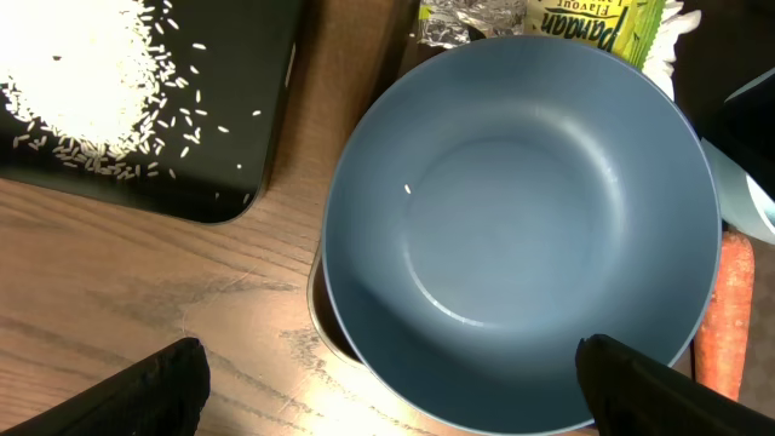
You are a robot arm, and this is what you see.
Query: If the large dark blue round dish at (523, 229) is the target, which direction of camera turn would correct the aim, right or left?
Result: Right.
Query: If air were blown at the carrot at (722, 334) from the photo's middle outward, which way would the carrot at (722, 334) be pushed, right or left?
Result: Right.
